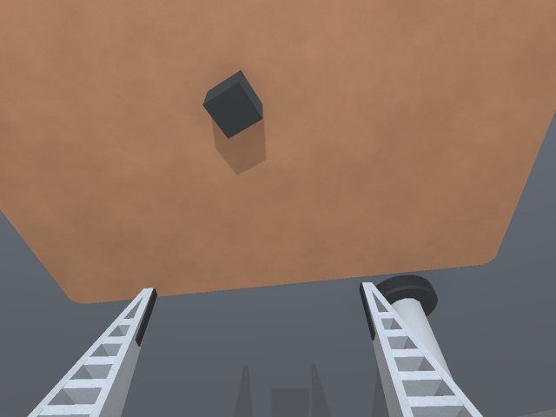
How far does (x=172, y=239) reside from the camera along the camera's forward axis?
39.9 centimetres

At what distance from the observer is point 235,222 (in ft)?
1.271

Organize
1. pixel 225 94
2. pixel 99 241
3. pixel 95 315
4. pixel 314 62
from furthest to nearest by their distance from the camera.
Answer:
pixel 95 315 > pixel 99 241 > pixel 314 62 > pixel 225 94

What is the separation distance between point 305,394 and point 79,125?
1.981ft

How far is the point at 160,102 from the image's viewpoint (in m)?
0.300

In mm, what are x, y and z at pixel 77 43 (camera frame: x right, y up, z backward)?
(-157, 129, -269)

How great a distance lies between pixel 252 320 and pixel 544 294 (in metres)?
0.421

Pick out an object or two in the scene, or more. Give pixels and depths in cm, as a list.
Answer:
- block (234, 104): 26.8 cm

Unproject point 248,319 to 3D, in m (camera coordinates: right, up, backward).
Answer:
(-0.044, -0.162, -0.502)

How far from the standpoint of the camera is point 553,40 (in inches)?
11.02

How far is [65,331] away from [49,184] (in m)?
0.271

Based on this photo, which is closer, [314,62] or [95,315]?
[314,62]

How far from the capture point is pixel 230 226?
390 millimetres

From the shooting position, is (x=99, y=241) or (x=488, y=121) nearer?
(x=488, y=121)

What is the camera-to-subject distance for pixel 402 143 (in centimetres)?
33.3

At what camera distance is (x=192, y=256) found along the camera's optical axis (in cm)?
41.8

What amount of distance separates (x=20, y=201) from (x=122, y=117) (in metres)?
0.160

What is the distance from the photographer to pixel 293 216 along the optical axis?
38.5cm
